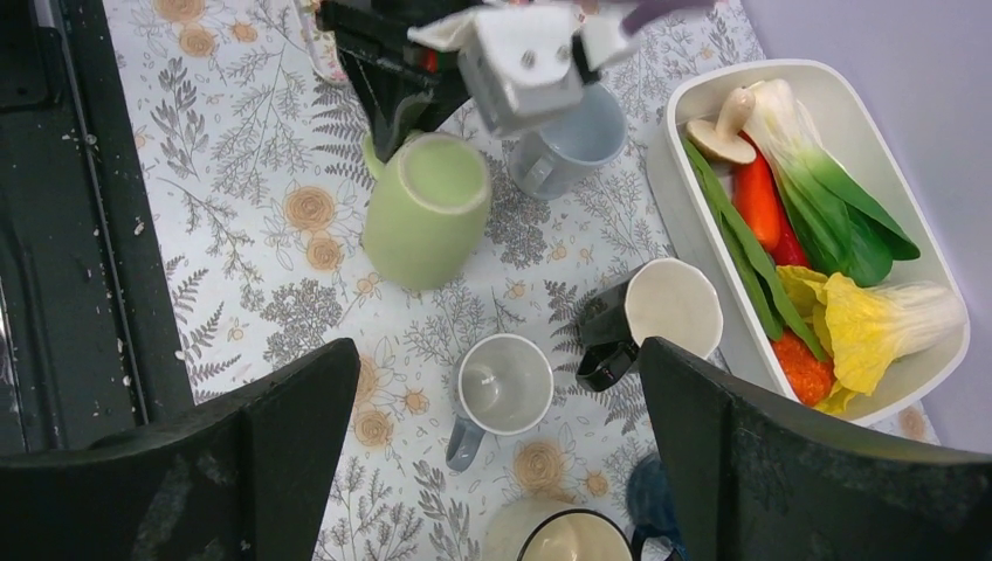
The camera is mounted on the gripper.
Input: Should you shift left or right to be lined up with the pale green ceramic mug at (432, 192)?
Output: Left.
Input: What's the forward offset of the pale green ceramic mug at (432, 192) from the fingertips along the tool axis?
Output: Approximately 153 millimeters.
